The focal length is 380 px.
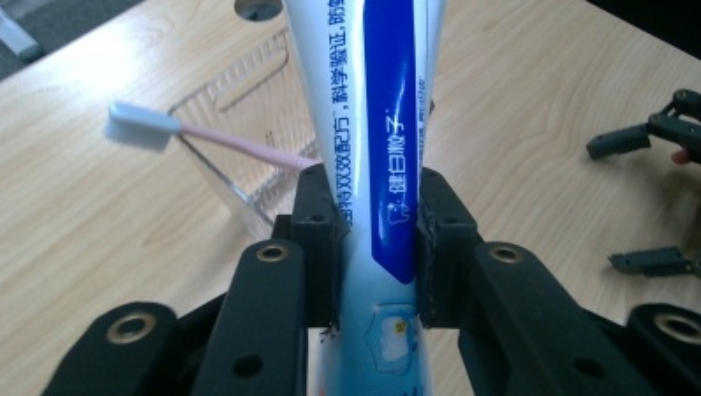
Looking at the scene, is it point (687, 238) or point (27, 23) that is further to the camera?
point (27, 23)

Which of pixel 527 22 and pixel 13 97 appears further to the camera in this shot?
pixel 527 22

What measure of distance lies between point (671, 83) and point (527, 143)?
17.4 centimetres

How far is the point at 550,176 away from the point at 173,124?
0.284m

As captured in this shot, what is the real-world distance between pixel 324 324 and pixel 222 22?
366mm

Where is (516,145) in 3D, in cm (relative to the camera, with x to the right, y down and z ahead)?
(14.1, -4.5, 32.7)

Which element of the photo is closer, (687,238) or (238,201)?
(238,201)

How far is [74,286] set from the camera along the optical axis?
25.4 cm

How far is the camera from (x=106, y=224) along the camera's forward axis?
0.274 meters

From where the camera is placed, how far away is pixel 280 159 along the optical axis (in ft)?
0.728

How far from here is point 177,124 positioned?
17.3cm

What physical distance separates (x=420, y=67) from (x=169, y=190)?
0.254 m

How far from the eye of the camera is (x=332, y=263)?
8.4cm

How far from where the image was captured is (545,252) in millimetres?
287

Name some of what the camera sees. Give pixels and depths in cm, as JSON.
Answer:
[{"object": "pink toothbrush", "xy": [208, 138], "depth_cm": 18.9}]

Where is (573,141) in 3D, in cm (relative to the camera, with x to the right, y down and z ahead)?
(19.3, -4.9, 33.3)

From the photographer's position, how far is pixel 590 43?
387 mm

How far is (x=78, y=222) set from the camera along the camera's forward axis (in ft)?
0.897
